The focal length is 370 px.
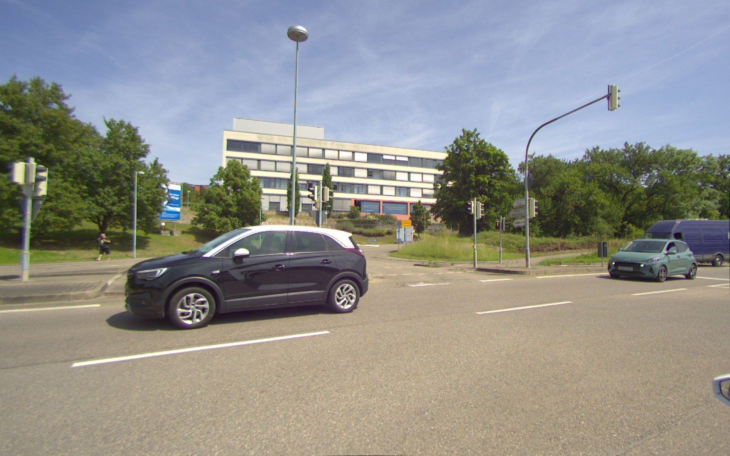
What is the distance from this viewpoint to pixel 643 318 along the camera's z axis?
6.79 m

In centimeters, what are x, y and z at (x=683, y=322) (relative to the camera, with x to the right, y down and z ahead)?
(550, 153, 652)

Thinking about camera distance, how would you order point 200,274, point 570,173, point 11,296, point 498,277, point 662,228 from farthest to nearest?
point 570,173, point 662,228, point 498,277, point 11,296, point 200,274

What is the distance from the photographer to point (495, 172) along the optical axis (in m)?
42.3

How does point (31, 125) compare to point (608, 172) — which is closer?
point (31, 125)

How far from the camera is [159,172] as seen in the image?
33776mm

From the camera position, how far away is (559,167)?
146 ft

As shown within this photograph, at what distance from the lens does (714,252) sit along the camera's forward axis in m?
22.9

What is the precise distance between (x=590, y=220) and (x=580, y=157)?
41.2 feet

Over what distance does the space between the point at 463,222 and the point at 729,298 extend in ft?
118

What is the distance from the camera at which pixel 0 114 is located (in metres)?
25.7

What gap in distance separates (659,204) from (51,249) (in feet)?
198

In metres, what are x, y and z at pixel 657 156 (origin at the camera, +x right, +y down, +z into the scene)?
(32.95, -8.14, 42.57)

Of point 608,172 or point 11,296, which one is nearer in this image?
point 11,296

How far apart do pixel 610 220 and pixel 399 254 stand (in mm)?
24276

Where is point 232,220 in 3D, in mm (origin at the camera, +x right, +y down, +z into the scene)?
(-16032, -1204, 44389)

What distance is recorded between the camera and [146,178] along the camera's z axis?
3354cm

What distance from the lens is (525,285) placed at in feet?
35.3

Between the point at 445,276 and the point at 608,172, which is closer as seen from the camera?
the point at 445,276

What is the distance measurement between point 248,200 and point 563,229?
3715 cm

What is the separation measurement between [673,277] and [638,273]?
1.33 meters

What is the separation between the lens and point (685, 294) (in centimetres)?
964

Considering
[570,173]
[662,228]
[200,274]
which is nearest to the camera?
[200,274]
